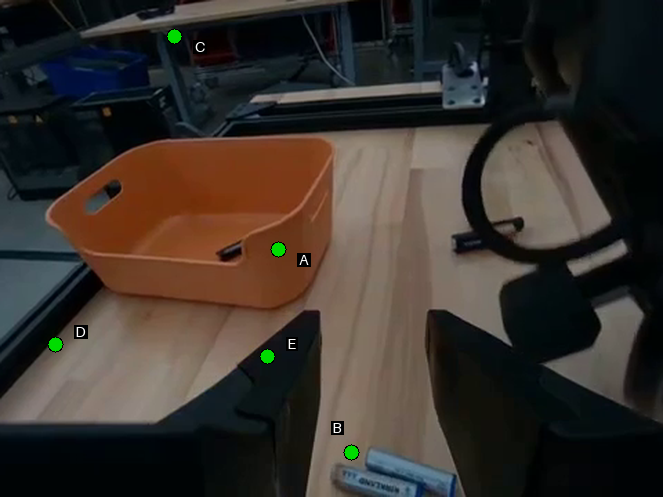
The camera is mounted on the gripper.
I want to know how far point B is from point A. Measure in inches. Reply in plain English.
Point B and point A sit about 5.0in from each other.
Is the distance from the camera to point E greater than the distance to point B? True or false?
False.
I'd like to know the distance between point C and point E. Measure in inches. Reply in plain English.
A straight line from point C to point E would be 143.5in long.
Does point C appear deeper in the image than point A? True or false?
True.
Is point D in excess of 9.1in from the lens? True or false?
True.
